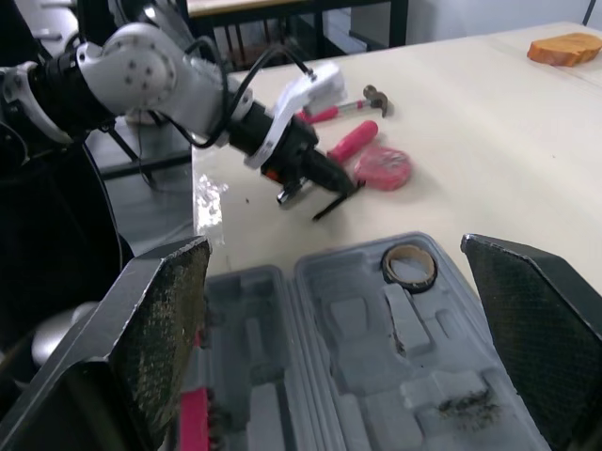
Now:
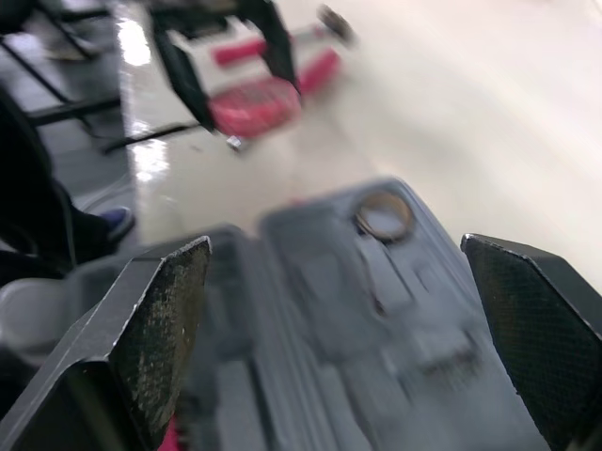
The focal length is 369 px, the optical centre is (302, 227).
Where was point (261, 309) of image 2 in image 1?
[293, 340]
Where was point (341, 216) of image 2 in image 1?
[372, 266]
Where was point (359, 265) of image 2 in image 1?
[384, 309]
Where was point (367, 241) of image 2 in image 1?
[393, 289]
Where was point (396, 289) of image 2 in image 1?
[417, 333]
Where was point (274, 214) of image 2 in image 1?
[310, 259]
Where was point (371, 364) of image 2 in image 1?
[389, 398]
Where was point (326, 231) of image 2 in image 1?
[356, 277]
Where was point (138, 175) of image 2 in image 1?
[196, 220]
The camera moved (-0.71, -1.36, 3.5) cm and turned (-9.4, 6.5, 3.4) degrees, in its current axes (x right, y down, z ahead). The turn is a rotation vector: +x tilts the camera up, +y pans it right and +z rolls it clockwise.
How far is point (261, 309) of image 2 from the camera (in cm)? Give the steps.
Match in image 1: (293, 340)
Lens distortion: small
Without the rotation = (293, 340) rotated by (9.4, -6.5, -3.4) degrees = (257, 279)
Parallax in y = 279 − 309 = -30 px
Pixels from centre = 279 − 227 = 52 px
Depth = (focal length × move down − pixels from centre × move ahead) / parallax = (369 × (-1.36) − 52 × 3.5) / (-30) = (-501.84 − 182) / (-30) = -683.84 / (-30) = 22.8 cm
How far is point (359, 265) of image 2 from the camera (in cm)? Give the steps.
Match in image 1: (384, 309)
Lens distortion: small
Without the rotation = (384, 309) rotated by (9.4, -6.5, -3.4) degrees = (342, 243)
Parallax in y = 243 − 265 = -22 px
Pixels from centre = 243 − 227 = 16 px
Depth = (focal length × move down − pixels from centre × move ahead) / parallax = (369 × (-1.36) − 16 × 3.5) / (-22) = (-501.84 − 56) / (-22) = -557.84 / (-22) = 25.4 cm
